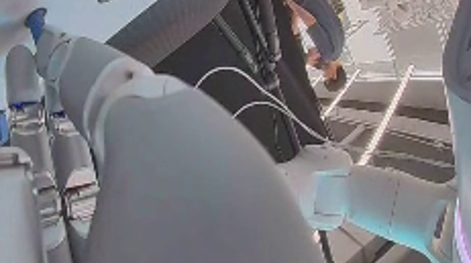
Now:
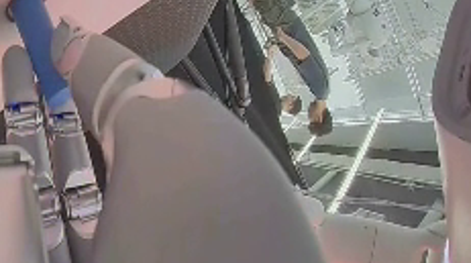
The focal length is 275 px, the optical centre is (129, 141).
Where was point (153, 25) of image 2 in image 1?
out of view
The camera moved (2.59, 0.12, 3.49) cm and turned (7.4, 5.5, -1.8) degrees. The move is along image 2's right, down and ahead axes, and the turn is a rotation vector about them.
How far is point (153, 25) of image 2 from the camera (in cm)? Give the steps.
In image 1: out of view, so can't triangulate
Estimated depth ≈ 29.2 cm
